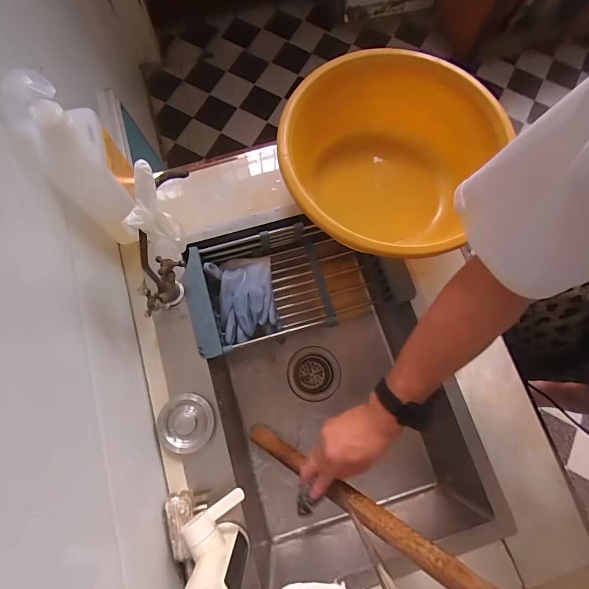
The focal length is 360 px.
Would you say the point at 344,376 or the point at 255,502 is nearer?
the point at 255,502

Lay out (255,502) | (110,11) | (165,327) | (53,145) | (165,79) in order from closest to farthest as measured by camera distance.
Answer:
(53,145) → (165,327) → (255,502) → (110,11) → (165,79)

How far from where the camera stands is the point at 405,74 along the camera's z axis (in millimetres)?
602

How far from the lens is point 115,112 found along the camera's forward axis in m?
0.835

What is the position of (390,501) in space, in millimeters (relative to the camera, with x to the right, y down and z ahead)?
(175, 377, 684)

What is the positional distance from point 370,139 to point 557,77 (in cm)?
151.6

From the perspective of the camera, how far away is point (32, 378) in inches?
18.62

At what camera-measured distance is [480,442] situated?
0.579m

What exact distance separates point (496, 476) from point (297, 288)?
435 millimetres

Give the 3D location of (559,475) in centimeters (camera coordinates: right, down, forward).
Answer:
(39.7, 27.1, 56.7)

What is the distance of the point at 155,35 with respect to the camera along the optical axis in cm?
140.2

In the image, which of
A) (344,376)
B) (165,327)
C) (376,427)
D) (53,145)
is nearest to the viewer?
(53,145)

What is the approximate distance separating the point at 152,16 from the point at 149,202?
1.477 m

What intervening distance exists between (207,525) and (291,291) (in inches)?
15.42

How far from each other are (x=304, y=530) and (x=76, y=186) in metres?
0.684

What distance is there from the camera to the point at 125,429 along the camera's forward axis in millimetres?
540

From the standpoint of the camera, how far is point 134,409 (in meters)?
0.553

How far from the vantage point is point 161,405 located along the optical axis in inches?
22.49

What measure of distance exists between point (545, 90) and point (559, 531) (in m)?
1.735

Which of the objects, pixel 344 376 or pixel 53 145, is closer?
pixel 53 145

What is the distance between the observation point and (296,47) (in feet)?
4.902

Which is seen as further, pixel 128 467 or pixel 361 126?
pixel 361 126

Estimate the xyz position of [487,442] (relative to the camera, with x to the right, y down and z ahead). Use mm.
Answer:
(299, 228, 582)
